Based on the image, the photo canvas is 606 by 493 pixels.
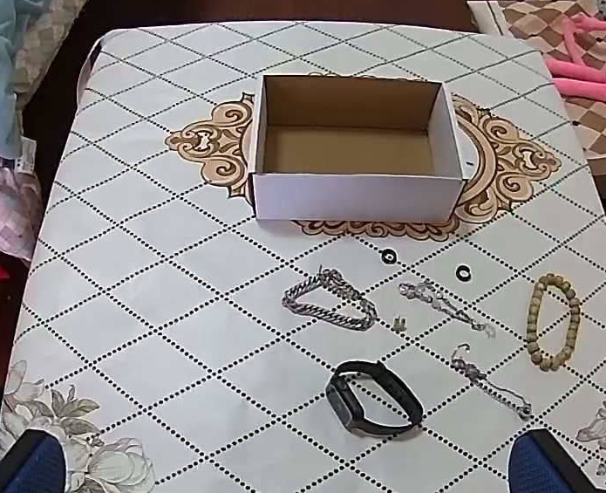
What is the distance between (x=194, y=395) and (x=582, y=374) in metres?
0.33

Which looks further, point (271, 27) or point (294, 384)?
point (271, 27)

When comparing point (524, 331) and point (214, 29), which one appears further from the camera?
point (214, 29)

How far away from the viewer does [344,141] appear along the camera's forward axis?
53.2 centimetres

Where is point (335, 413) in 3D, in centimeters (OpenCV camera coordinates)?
(2.5, 12.7, 39.6)

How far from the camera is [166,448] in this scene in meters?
0.38

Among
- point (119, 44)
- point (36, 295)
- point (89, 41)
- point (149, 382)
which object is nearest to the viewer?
point (149, 382)

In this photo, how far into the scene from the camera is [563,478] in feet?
0.28

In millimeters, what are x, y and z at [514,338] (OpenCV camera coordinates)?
(183, 77, 432)

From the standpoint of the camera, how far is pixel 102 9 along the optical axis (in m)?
1.37

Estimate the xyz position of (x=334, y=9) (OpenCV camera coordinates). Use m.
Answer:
(0.089, -0.652, 1.368)

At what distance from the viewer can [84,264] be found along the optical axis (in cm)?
45.8

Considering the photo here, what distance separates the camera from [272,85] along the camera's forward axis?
506 millimetres

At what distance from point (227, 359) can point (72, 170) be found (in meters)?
0.26

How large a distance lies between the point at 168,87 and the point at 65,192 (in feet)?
0.55

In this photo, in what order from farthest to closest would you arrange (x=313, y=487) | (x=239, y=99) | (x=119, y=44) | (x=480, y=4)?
(x=480, y=4) > (x=119, y=44) > (x=239, y=99) > (x=313, y=487)

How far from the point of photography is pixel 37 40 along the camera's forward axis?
2.120 feet

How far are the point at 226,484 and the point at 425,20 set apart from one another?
1.33 meters

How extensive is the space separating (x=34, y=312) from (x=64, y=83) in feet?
3.11

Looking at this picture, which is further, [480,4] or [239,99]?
[480,4]

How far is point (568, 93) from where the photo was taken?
0.90 m

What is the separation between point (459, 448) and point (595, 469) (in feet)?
0.42

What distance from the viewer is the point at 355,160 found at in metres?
0.52
